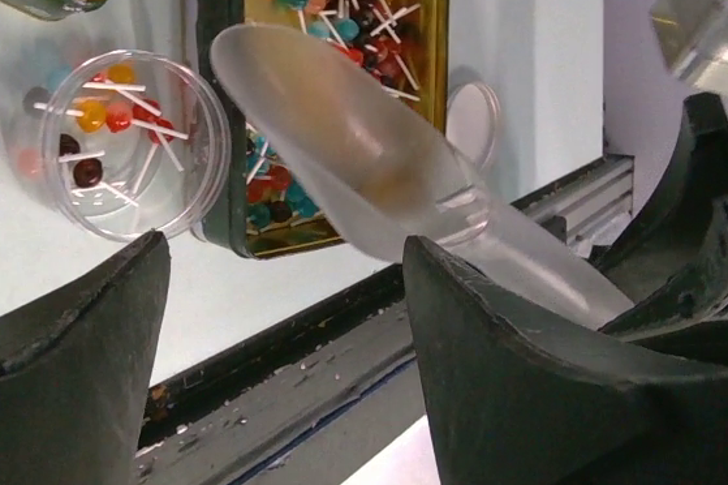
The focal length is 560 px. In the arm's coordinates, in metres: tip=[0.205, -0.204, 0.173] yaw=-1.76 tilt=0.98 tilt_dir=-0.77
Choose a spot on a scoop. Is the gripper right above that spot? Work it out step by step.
Scoop: pixel (396, 188)
Spot straight below the gripper: (79, 187)
Error right in the image ≈ 0.070 m
Error up in the image ≈ 0.007 m
Image right, in the arm's axes = (cos(yaw), sin(yaw)) = (cos(-1.76), sin(-1.76)) = (-0.188, -0.982)
Image up, in the arm's axes = (-sin(yaw), cos(yaw)) = (0.982, -0.188)
Move = error right * image right + error up * image up = 0.070 * (-0.188, -0.982) + 0.007 * (0.982, -0.188) = (-0.006, -0.070) m
New position = tip + move = (0.205, -0.204) + (-0.006, -0.070) = (0.199, -0.274) m
Length of the move = sqrt((-0.006)^2 + (-0.070)^2) = 0.070 m
Lined up (within 0.02 m)? 0.070 >= 0.02, so no
